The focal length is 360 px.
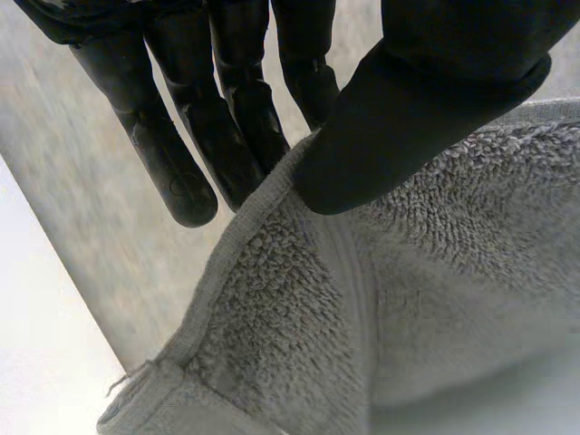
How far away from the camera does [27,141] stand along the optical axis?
60.5 cm

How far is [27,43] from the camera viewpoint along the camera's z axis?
58.6 cm

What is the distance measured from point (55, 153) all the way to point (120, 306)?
299 mm

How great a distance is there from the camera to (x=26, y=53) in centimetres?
58.8

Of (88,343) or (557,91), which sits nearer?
(88,343)

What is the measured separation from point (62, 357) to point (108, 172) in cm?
31.3

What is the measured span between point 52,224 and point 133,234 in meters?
0.14

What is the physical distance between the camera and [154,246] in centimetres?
66.9

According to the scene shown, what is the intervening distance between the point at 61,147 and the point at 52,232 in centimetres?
15.2

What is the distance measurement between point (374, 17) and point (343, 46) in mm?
82

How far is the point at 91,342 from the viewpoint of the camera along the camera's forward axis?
0.61 m

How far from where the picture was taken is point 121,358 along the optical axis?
2.225ft

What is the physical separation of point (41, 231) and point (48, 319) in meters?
0.16

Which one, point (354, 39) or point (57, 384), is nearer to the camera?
point (57, 384)

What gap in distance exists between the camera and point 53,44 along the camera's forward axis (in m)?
0.59

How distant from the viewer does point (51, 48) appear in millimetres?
594

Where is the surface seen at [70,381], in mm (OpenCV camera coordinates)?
(-334, 245, 533)

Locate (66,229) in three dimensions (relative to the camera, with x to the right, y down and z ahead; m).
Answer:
(-0.403, 0.017, 0.635)

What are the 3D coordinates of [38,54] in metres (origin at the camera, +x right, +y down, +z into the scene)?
(-0.423, -0.278, 0.591)

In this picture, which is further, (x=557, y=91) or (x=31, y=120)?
(x=557, y=91)

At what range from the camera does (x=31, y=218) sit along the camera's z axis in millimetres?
606
